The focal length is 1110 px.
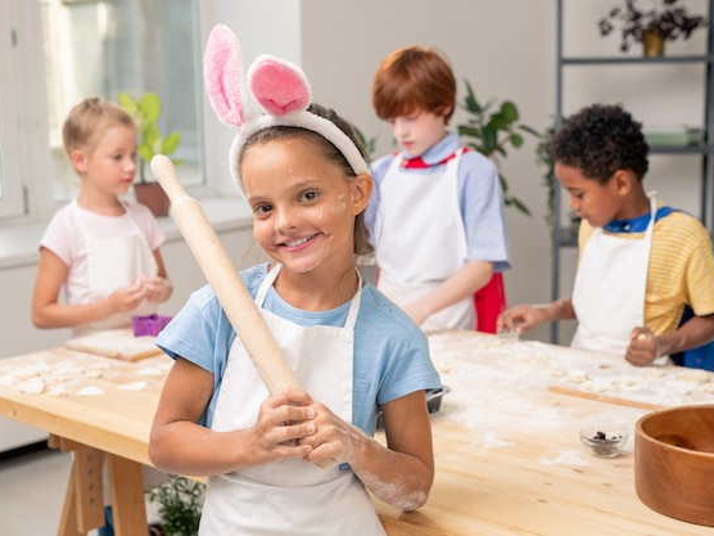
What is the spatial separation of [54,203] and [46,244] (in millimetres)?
1803

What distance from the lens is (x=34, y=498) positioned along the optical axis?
371cm

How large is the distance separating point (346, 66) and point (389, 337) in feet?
10.9

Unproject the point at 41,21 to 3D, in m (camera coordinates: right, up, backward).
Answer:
(-1.24, 0.97, -4.39)

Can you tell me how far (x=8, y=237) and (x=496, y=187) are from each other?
2.06 meters

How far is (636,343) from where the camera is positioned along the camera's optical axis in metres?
2.29

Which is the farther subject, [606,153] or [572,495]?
[606,153]

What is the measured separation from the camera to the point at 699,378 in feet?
7.18

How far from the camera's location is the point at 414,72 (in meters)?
2.82

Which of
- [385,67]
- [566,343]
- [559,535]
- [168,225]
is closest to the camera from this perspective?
[559,535]

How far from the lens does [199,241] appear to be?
1.47 metres

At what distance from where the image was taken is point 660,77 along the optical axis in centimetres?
581

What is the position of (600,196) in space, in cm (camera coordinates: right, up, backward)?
(55, 16, -252)

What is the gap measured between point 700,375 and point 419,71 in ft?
3.54

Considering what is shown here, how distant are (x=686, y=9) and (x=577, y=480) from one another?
4.47m

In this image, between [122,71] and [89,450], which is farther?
[122,71]

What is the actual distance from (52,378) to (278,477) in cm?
96

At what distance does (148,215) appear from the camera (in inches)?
118

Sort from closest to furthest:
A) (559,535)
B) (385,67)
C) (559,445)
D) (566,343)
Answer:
(559,535) < (559,445) < (385,67) < (566,343)

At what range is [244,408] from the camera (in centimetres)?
150

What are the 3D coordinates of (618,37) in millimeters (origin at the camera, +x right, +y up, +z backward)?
(1397, 1228, -5926)

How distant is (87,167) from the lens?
285 centimetres
